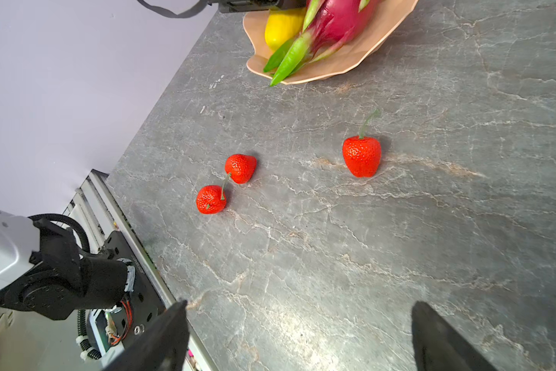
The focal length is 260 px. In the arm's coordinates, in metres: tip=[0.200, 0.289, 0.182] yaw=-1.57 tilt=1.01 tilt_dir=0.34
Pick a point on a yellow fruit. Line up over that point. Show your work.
Yellow fruit: pixel (285, 20)
Going straight down, the gripper lands at: (385, 310)
Error right in the picture ≈ -0.052 m
Error up in the picture ≈ 0.284 m
Picture right, in the arm's axes = (cos(yaw), sin(yaw)) = (cos(-1.57), sin(-1.57)) = (0.001, -1.000)
Picture up, in the arm's axes = (-sin(yaw), cos(yaw)) = (1.000, 0.001)
Move = error right · picture right + error up · picture up = -0.052 · (0.001, -1.000) + 0.284 · (1.000, 0.001) = (0.284, 0.052) m
New position = tip + move = (0.200, 0.289) + (0.284, 0.052) = (0.484, 0.341) m
Length of the move = √(0.284² + 0.052²) = 0.289 m
Lined up before the move (within 0.02 m)? 0.289 ≥ 0.02, so no
